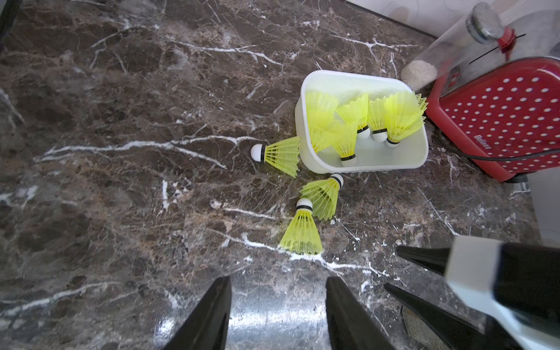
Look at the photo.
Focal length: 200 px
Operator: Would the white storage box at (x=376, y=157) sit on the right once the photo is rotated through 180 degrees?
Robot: No
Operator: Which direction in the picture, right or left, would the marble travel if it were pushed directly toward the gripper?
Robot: Right
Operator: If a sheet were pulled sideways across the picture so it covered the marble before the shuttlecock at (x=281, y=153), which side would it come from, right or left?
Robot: Left
